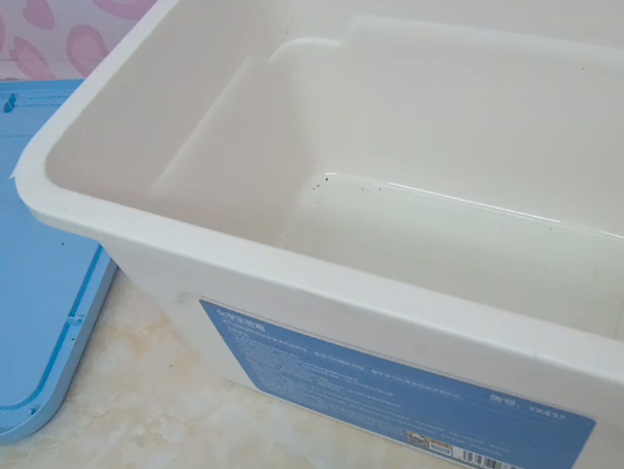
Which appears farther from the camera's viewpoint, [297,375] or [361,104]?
[361,104]

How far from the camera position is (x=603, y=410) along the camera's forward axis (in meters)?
0.189

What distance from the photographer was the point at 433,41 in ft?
1.204

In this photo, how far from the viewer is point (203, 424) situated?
1.175 feet

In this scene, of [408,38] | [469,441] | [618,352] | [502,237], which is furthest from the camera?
[502,237]

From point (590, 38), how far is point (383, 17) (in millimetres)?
121

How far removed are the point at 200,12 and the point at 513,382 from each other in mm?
248

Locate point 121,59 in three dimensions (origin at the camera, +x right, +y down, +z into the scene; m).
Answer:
(-0.089, -0.074, 0.299)

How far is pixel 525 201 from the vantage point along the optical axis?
1.334 ft

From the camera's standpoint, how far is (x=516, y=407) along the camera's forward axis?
0.218 metres

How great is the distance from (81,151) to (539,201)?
0.291m

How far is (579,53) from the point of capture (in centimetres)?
33.2

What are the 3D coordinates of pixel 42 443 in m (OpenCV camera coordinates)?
(-0.172, 0.128, 0.371)

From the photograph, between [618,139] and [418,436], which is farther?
[618,139]

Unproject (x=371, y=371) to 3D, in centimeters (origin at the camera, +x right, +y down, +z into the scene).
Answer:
(2.7, 5.8, 24.9)

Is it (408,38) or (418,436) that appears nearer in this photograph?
(418,436)

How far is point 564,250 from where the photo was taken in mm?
388

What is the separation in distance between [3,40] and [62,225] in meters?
0.493

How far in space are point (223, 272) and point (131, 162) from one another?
12.2 centimetres

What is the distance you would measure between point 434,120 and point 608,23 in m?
0.118

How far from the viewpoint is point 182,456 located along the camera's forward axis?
1.139ft

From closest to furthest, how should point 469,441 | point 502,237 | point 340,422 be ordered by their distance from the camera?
point 469,441, point 340,422, point 502,237

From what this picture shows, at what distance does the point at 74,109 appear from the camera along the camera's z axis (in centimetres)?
28.0
